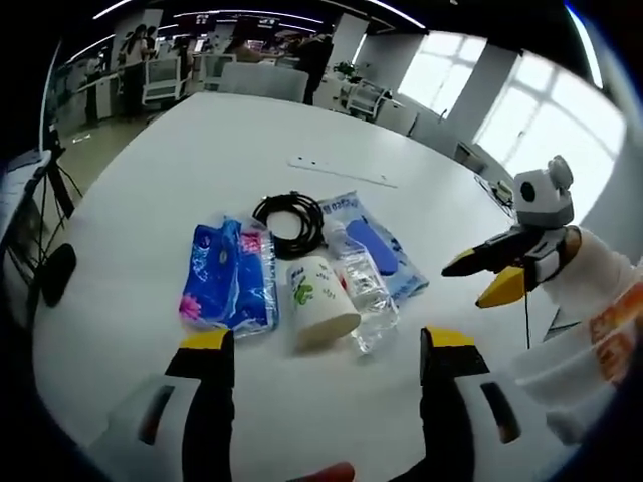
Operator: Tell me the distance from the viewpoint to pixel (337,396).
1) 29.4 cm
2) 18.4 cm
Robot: 2)
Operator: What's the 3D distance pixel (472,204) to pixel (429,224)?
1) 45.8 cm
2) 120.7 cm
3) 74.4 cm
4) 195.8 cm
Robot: 1)
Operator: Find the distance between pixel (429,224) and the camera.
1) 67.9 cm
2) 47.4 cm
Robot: 2)
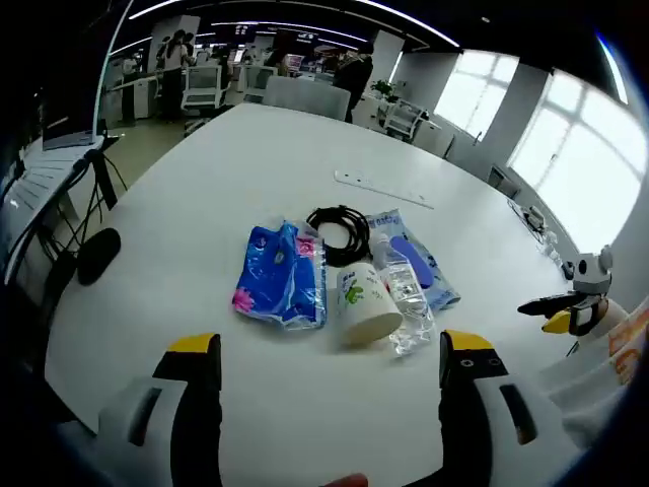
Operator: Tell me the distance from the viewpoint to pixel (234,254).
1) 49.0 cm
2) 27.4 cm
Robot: 2)
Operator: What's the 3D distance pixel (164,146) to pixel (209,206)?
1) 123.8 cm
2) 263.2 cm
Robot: 2)
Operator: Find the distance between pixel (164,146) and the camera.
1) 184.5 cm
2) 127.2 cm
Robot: 1)
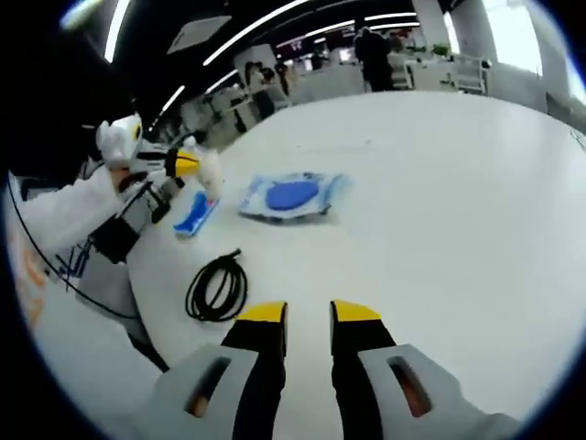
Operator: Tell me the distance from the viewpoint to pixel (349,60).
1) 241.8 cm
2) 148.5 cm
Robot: 1)
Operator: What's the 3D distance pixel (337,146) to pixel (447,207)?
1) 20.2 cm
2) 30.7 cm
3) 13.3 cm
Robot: 2)
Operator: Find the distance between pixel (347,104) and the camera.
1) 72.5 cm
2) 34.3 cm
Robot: 1)
